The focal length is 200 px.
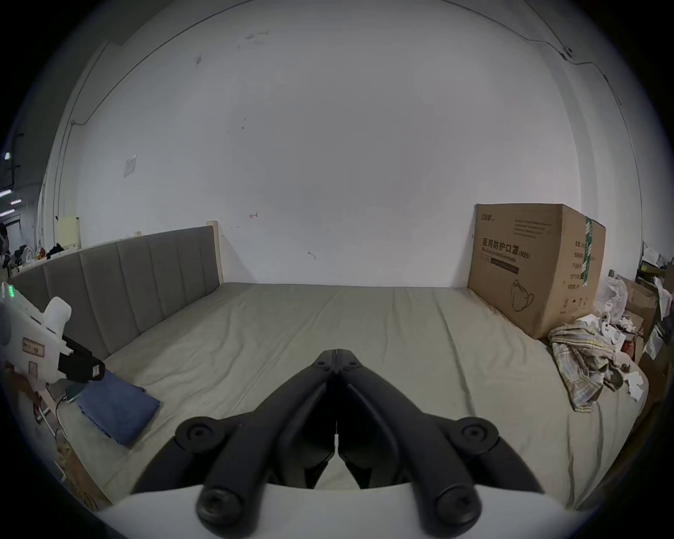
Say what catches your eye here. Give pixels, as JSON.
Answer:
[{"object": "crumpled plaid cloth", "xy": [580, 360]}, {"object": "cardboard box", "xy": [535, 266]}]

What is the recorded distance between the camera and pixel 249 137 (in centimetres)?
89.8

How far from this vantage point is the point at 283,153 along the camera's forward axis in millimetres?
921

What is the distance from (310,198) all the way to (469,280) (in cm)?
102.7

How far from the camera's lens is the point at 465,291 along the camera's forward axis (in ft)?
3.15

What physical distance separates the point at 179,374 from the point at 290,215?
0.87 m

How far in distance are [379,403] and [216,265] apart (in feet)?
3.98

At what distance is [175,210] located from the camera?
40.05 inches

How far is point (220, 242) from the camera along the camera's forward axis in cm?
106.4

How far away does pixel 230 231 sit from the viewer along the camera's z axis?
41.20 inches

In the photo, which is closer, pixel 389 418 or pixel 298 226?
pixel 389 418

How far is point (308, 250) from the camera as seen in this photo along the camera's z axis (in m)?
1.05

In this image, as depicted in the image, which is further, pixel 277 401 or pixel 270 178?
pixel 270 178

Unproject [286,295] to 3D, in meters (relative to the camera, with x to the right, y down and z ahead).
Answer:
(-0.241, 0.123, 0.925)

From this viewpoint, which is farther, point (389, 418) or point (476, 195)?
point (476, 195)

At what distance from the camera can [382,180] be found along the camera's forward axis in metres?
0.94

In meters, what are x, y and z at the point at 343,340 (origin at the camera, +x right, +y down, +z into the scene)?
(0.019, 0.215, 0.581)

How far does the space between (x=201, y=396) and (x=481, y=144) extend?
161.7cm
